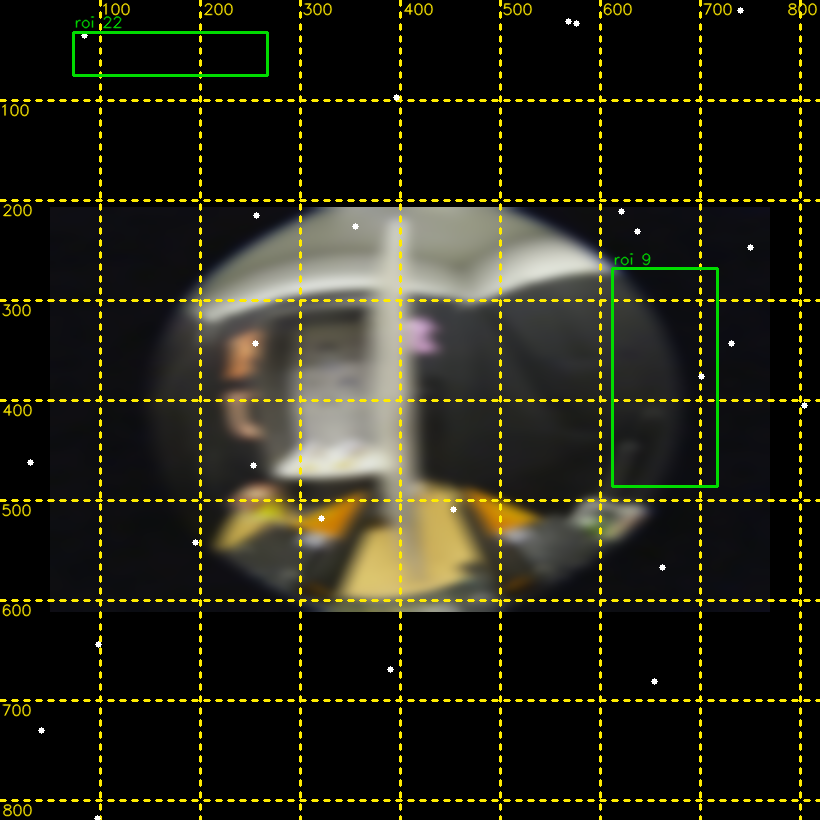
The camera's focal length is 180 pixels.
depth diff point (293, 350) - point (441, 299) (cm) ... -38.9
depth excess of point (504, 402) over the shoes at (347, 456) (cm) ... 46.3
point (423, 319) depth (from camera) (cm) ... 98.0
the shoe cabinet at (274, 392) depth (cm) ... 48.2
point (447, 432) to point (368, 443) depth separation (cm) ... 33.7
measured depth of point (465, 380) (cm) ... 113.5
